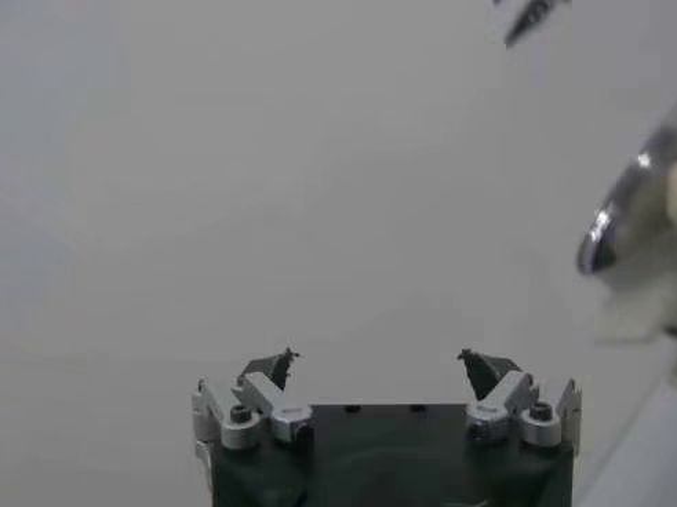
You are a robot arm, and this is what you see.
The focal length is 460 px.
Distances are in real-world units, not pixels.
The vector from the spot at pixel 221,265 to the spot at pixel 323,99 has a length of 10.6 in.
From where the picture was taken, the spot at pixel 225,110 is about 25.3 in away.
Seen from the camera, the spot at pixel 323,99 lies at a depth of 24.9 in.
